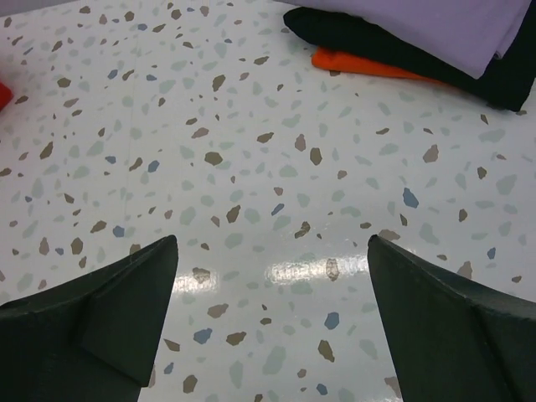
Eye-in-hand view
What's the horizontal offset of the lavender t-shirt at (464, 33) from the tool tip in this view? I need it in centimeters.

right by 16.9

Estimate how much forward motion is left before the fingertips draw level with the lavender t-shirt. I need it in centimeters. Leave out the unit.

22.1

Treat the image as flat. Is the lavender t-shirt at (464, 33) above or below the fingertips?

above

